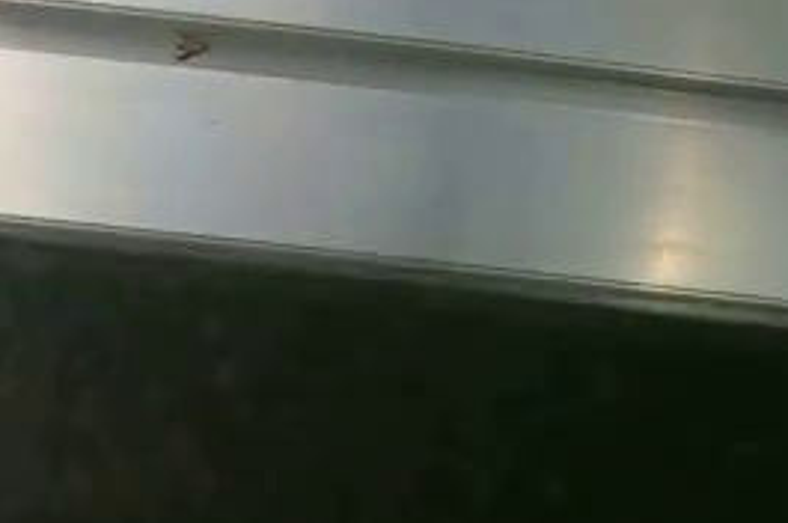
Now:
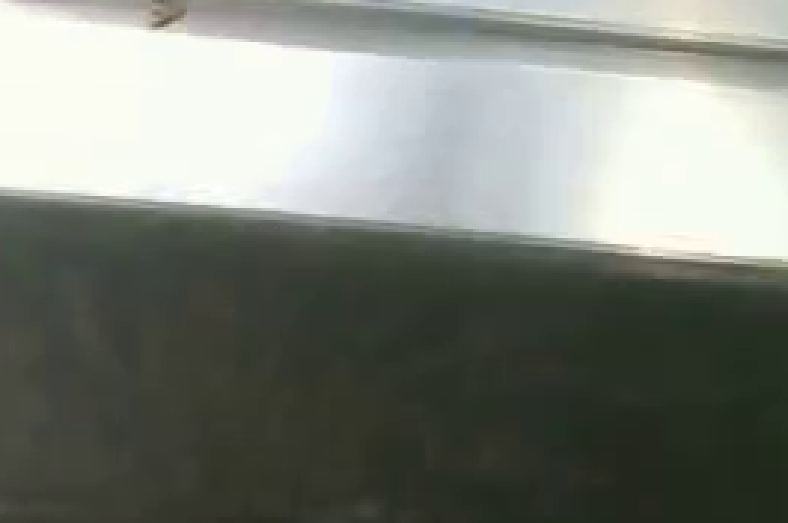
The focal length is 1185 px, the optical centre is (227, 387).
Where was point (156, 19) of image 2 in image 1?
[180, 52]
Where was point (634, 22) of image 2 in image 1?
[651, 63]
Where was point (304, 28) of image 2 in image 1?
[325, 63]
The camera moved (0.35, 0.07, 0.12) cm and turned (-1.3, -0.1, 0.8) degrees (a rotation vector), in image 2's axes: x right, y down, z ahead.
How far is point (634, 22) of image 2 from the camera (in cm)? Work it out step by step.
In image 1: (651, 63)
Lens distortion: small
Corrected for the turn = (651, 63) rotated by (1.3, 0.1, -0.8) degrees = (651, 28)
Shift in x = 651 - 634 = 17 px
Pixels from centre = 651 - 227 = 424 px
Depth = (focal length · move right - pixels from centre · move ahead) / shift = (1185 · 0.35 - 424 · 0.12) / 17 = (414.75 - 50.88) / 17 = 363.87 / 17 = 21.4 cm
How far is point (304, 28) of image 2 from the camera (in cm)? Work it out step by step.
In image 1: (325, 63)
Lens distortion: small
Corrected for the turn = (325, 63) rotated by (1.3, 0.1, -0.8) degrees = (323, 33)
Shift in x = 323 - 304 = 19 px
Pixels from centre = 323 - 227 = 96 px
Depth = (focal length · move right - pixels from centre · move ahead) / shift = (1185 · 0.35 - 96 · 0.12) / 19 = (414.75 - 11.52) / 19 = 403.23 / 19 = 21.2 cm
